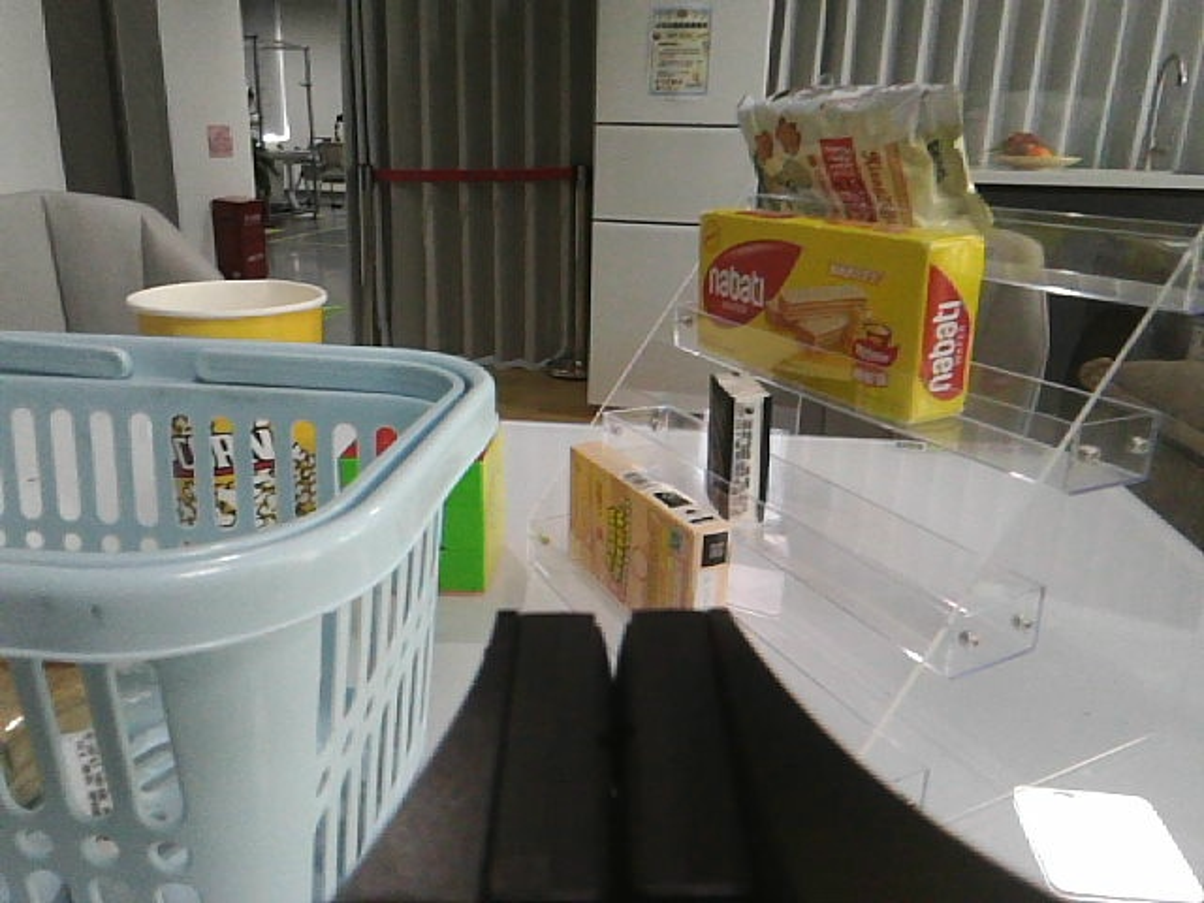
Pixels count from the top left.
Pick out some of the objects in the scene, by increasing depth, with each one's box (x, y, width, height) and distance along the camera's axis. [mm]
light blue plastic basket: [0, 333, 497, 570], 210 mm
snack bag: [171, 414, 145, 115], 425 mm
yellow nabati wafer box: [698, 211, 288, 212], 469 mm
snack bag: [737, 85, 253, 146], 506 mm
orange brown small box: [570, 440, 160, 170], 523 mm
yellow container: [126, 278, 201, 64], 562 mm
green box: [440, 436, 64, 157], 578 mm
gray chair: [0, 190, 222, 145], 1595 mm

